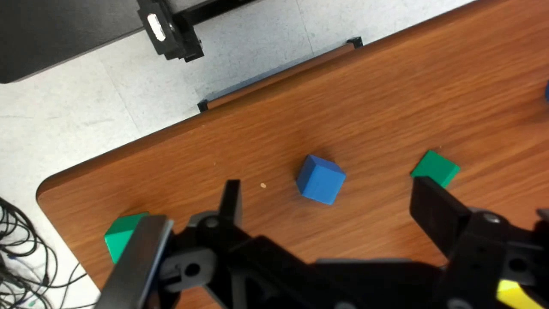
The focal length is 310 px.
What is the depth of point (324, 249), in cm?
32.0
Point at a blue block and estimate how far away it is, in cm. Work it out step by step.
Pixel: (321, 178)
Endpoints: (300, 172), (340, 188)
Apparent size = √((340 − 300)² + (188 − 172)²) = 43 px
Real size ≈ 3.7 cm
Depth = focal length × real size ÷ apparent size = 310 × 3.7 ÷ 43 = 26.7 cm
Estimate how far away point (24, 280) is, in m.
1.177
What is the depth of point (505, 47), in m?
0.265
